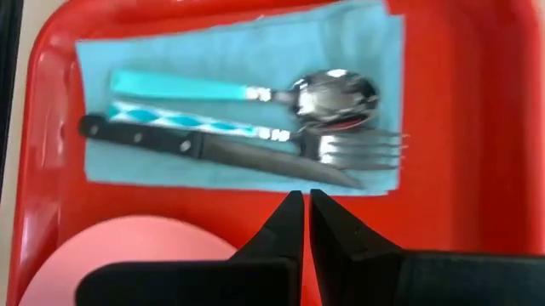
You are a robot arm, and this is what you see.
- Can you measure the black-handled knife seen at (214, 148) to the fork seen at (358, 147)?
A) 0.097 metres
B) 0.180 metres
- A
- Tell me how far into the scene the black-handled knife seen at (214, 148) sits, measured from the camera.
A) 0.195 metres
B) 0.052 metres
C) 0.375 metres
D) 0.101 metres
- A
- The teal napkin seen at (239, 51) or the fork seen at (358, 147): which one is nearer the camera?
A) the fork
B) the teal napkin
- A
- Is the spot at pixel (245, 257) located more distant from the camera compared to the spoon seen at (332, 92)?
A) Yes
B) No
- B
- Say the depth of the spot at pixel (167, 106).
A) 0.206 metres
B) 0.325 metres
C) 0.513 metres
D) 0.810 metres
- A
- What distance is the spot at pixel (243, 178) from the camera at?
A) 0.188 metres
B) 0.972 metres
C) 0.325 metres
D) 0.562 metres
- A
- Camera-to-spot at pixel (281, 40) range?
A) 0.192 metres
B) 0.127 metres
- A
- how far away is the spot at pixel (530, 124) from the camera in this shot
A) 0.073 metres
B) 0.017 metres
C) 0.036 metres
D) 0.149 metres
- D
